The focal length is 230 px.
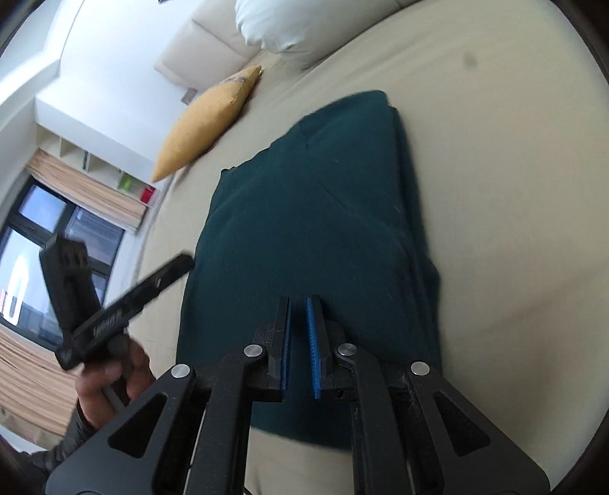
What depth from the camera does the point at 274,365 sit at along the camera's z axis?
0.074 meters

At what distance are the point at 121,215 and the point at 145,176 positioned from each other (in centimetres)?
66.4

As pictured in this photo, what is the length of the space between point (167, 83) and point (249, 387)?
2435 millimetres

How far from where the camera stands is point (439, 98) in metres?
0.156

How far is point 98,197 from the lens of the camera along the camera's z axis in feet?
6.683

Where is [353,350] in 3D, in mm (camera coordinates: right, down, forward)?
(20, 37, 77)

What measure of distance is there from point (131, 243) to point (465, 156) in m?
3.192

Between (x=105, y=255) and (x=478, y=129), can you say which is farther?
(x=105, y=255)

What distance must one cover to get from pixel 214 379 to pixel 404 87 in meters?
0.284

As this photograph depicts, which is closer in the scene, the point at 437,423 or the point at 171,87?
the point at 437,423

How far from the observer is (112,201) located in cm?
217.2

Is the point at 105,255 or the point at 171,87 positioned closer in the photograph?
the point at 171,87

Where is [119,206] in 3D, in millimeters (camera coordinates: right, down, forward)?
(-2154, -501, 2243)

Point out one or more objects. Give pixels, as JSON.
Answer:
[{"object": "garment", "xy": [304, 197]}, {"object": "window", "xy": [45, 243]}]

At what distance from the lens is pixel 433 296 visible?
0.106 metres

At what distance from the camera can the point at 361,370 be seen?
0.067 meters

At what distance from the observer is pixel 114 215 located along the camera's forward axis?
7.235ft

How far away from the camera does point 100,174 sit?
2.018 meters
